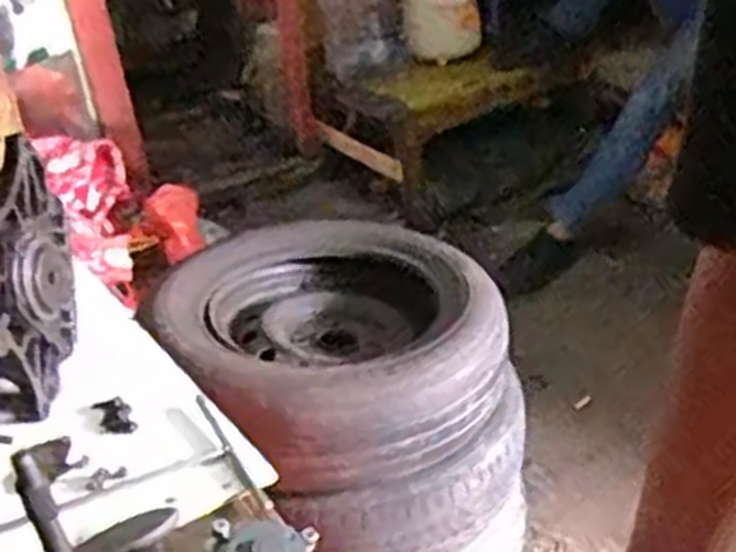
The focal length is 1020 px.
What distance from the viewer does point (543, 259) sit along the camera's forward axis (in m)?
2.819

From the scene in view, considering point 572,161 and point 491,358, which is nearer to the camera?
point 491,358

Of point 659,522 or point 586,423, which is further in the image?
point 586,423

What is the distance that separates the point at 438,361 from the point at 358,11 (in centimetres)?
159.5

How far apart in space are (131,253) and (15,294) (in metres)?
1.271

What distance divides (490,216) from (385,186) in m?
0.303

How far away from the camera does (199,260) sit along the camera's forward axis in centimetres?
159.3

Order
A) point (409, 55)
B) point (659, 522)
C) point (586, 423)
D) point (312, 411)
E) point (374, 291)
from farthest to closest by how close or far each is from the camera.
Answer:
point (409, 55), point (586, 423), point (374, 291), point (312, 411), point (659, 522)

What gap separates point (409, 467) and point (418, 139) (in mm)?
1488

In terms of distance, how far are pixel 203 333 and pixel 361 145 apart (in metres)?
1.289

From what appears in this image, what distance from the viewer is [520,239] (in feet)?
9.255

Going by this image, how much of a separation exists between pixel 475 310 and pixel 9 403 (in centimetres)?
61.8

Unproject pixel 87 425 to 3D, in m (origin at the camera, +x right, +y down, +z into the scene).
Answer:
(-0.279, 0.152, 1.073)

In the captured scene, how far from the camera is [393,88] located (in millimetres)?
2725

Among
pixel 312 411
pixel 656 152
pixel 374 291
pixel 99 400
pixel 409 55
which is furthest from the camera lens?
pixel 409 55

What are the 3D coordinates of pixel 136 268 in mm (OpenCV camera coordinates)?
(-492, -11, 2319)

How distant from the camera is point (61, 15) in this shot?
2.576 m

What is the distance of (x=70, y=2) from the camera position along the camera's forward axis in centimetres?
258.1

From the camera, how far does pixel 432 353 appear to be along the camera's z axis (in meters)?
1.370

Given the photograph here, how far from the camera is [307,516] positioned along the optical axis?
1.424 m

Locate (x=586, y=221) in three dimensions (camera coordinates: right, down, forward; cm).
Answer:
(62.1, -15.7, 288.3)

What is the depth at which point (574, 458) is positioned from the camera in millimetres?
1899

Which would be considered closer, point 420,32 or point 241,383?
point 241,383
